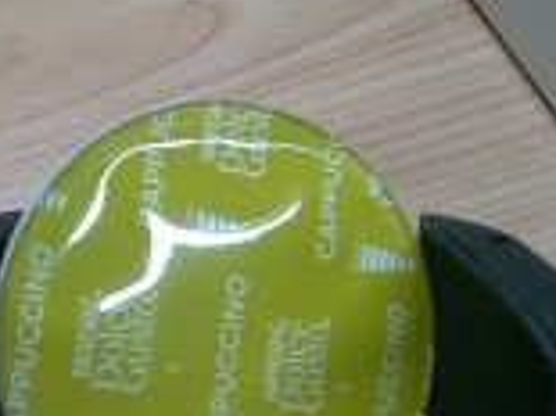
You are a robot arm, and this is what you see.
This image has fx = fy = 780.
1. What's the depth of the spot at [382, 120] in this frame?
Looks like 15.5 centimeters.
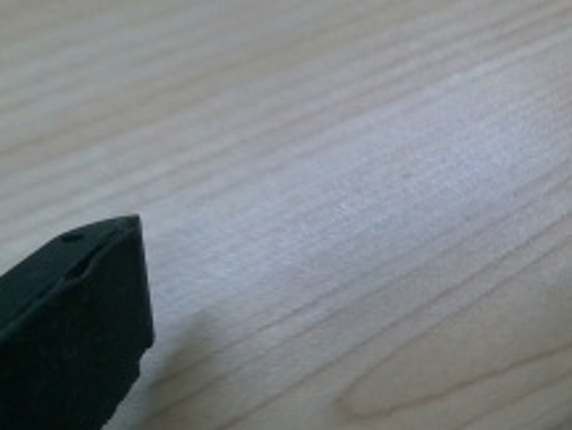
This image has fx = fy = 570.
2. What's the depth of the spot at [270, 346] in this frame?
Looks like 10.6 centimeters.
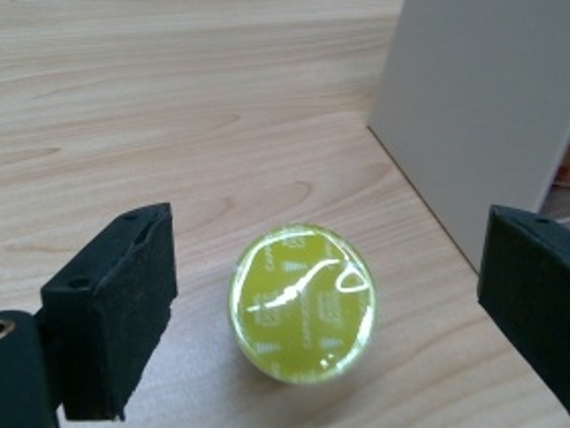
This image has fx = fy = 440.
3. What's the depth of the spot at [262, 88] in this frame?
Looks like 28.0 centimeters.
